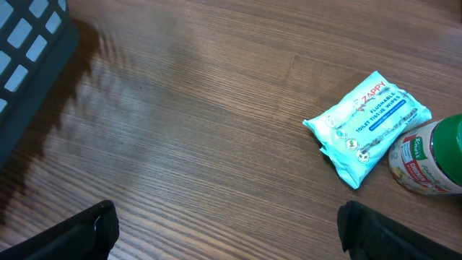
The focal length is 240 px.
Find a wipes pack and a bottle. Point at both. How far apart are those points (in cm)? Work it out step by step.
Wipes pack: pixel (356, 129), depth ≈ 24.0 cm
Bottle: pixel (426, 152), depth ≈ 20.4 cm
Difference across the image ≈ 4.7 cm
Depth difference = 24.0 − 20.4 = 3.6 cm
Straight-line distance = √(difference across the image² + depth difference²) = √(4.7² + 3.6²) = 5.9 cm
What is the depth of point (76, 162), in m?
0.257
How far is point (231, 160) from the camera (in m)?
0.260
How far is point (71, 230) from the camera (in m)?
0.070
